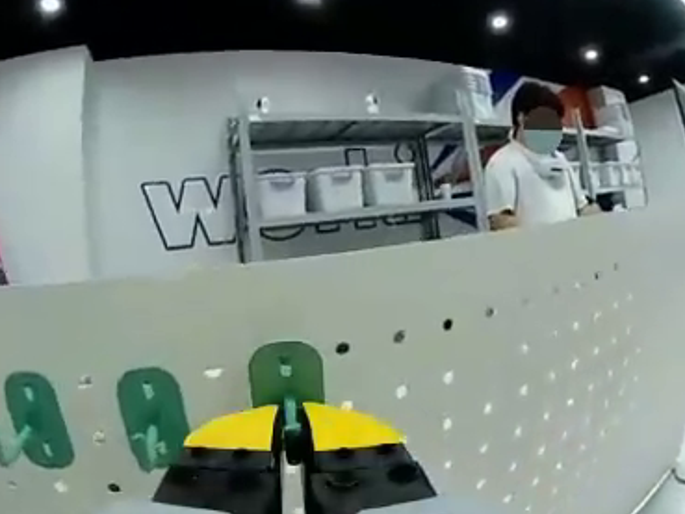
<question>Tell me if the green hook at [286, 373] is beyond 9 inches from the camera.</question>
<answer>no</answer>
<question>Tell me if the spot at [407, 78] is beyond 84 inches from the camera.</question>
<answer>yes</answer>
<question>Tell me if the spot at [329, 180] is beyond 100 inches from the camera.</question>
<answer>no</answer>
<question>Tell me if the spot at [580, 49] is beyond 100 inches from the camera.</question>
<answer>yes</answer>
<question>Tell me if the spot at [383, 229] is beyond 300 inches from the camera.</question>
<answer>no</answer>
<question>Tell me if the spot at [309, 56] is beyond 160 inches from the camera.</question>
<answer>no</answer>
